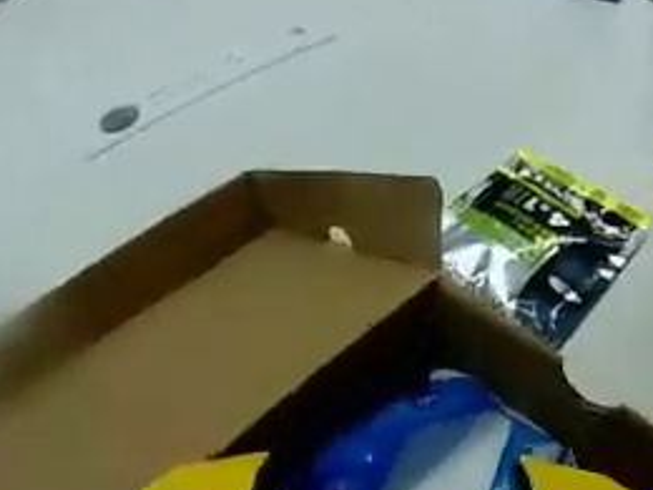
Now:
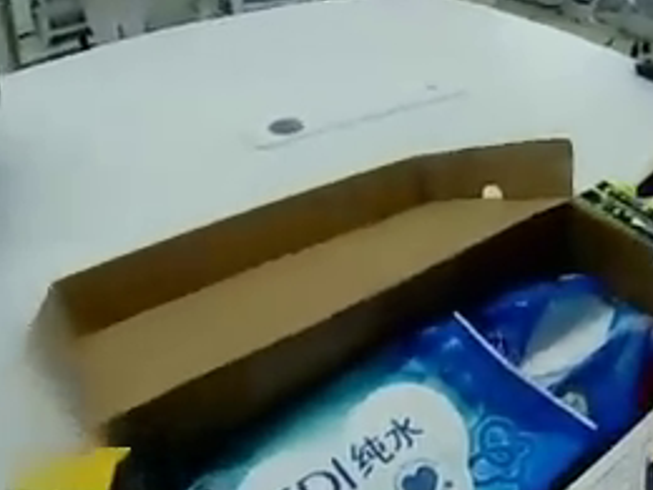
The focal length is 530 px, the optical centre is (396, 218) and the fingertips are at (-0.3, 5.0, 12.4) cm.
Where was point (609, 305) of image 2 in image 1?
[502, 416]
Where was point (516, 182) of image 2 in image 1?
[368, 228]
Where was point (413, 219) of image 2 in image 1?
[249, 264]
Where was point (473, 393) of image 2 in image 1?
out of view
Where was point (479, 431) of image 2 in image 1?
out of view
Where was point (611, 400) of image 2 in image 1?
out of view
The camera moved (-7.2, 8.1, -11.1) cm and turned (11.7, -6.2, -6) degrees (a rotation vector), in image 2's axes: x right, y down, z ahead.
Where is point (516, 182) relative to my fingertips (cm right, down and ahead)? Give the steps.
Match in image 1: (368, 228)
Lens distortion: small
Corrected for the turn = (368, 228) rotated by (-11.7, 6.2, 6) degrees = (419, 338)
Parallax in y = 338 - 182 = 156 px
Pixels from centre = 338 - 218 = 120 px
Depth = (focal length * move down - pixels from centre * move ahead) / parallax = (530 * 8.1 - 120 * (-11.1)) / 156 = (4293 - (-1332)) / 156 = 5625 / 156 = 36.1 cm
Right of the camera ~ 8.3 cm
Down from the camera ~ -2.5 cm
From the fingertips = (right, down, depth) - fingertips = (8.3, -2.5, 36.1) - (-0.3, 5.0, 12.4) = (8.6, -7.5, 23.7) cm
Between the fingers? no
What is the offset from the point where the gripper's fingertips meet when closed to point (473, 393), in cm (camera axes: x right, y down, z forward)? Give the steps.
Match in image 1: out of view, so can't triangulate
Depth by eye ~ 24.0 cm
Right of the camera ~ 3.6 cm
Down from the camera ~ 8.3 cm
From the fingertips = (right, down, depth) - fingertips = (3.6, 8.3, 24.0) - (-0.3, 5.0, 12.4) = (3.9, 3.3, 11.6) cm
Between the fingers? no
